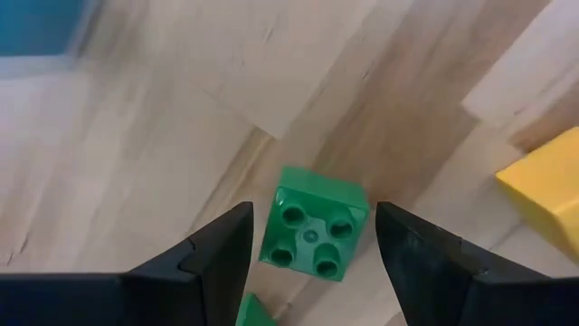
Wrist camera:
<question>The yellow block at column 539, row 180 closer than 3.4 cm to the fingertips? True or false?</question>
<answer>False</answer>
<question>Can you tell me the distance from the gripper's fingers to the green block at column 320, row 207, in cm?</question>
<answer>1.6</answer>
